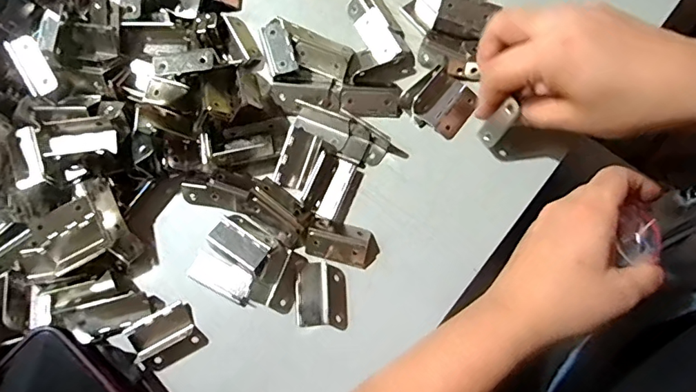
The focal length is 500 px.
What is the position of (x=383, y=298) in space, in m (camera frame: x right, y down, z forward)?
(0.024, 0.068, 0.330)

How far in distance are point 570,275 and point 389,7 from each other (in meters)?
0.23

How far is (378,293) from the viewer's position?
1.086ft

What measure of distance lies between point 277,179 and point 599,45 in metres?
0.21

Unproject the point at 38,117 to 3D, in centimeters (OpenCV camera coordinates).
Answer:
(-20.4, -5.2, 32.7)

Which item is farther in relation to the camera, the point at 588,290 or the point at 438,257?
the point at 438,257

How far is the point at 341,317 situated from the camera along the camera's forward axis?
0.33 metres

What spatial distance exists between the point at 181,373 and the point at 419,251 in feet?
0.57

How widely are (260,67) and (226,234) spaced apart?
133 millimetres

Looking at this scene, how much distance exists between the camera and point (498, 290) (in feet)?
0.97

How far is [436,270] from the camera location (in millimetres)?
335

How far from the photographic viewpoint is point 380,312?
0.33 metres

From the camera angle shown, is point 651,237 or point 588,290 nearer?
point 588,290

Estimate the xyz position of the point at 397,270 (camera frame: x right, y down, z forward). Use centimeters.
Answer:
(3.3, 5.1, 33.6)

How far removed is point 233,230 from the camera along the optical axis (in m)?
0.33

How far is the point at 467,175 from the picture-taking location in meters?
0.35

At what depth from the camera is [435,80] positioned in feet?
1.18

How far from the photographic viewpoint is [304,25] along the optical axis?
0.38 meters

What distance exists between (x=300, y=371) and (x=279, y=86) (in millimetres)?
196

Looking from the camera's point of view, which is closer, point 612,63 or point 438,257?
point 612,63

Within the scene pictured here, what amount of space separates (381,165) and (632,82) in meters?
0.16
